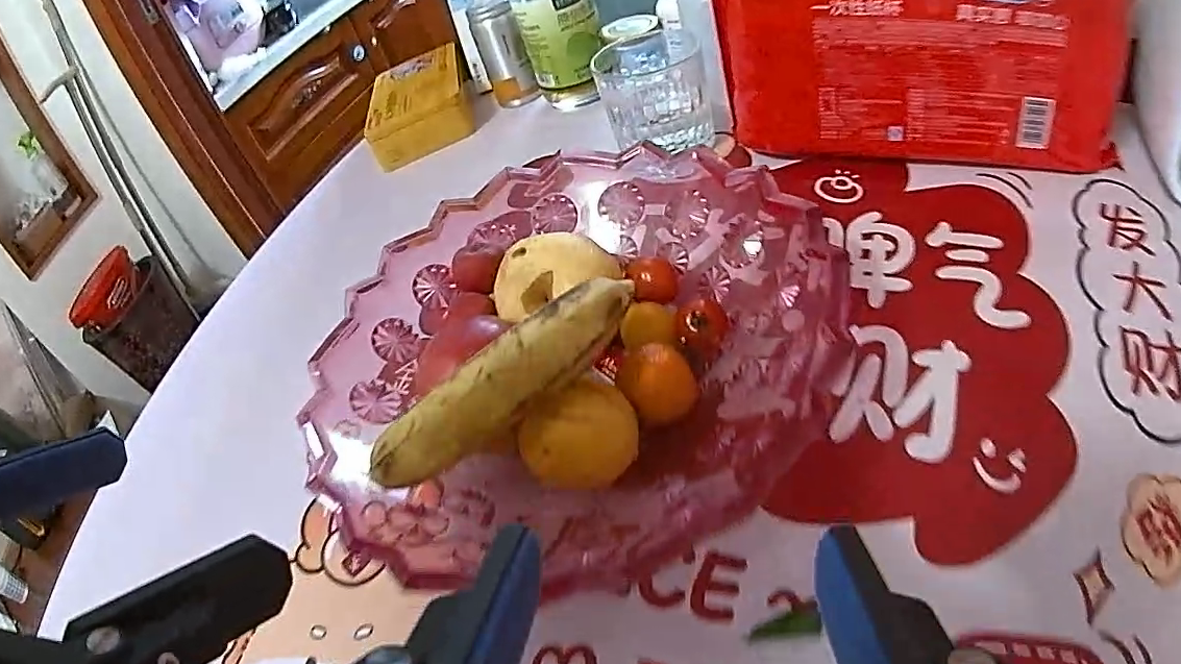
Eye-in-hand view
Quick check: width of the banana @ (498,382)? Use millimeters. Best guess: 29mm.
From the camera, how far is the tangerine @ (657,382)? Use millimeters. The tangerine @ (657,382) sits about 296mm away.
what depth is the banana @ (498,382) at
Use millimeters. About 248mm from the camera.
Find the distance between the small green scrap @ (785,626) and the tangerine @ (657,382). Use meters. roughly 0.125m
